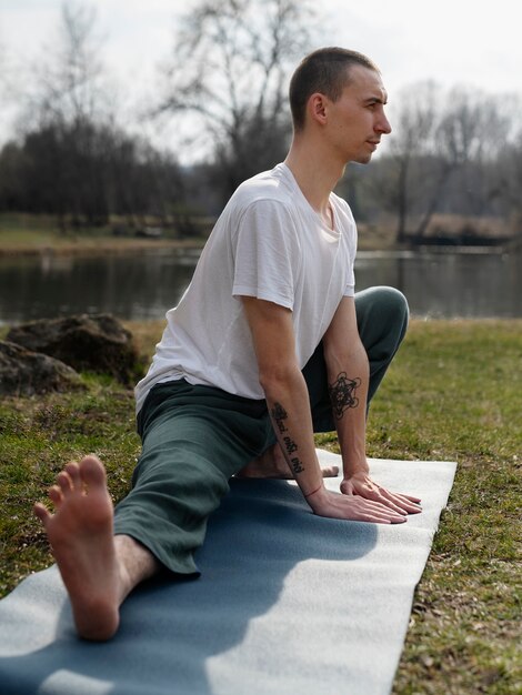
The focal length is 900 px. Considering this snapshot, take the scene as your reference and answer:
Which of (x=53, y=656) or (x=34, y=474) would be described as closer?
(x=53, y=656)

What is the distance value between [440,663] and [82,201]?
41.1m

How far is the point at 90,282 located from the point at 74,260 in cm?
788

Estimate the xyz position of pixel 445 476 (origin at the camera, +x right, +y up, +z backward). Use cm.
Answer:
(69, -48, -333)

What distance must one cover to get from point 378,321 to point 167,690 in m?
1.80

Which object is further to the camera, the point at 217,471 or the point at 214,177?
the point at 214,177

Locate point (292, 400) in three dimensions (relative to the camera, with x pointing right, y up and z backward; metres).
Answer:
(0.09, -0.15, -2.61)

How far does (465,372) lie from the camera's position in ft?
21.1

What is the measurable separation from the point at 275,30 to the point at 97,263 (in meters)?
8.71

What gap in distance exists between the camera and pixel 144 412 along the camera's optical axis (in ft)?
9.43

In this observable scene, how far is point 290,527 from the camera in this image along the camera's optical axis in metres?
2.64

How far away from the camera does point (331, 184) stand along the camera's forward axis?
290 cm

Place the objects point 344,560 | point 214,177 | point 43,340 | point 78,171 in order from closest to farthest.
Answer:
point 344,560 < point 43,340 < point 214,177 < point 78,171

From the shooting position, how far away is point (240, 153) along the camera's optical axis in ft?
88.4

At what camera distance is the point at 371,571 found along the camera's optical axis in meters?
2.34

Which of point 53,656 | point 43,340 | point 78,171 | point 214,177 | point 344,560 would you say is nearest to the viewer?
point 53,656

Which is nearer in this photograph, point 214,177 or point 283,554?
point 283,554

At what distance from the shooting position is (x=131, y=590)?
6.87ft

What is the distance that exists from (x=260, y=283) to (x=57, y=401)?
207 centimetres

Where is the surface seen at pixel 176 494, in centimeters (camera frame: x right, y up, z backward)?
(-21, -36, -222)

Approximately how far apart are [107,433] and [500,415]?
6.96 feet

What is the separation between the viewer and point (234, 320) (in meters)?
2.74

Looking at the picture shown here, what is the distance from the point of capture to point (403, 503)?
2.89 metres
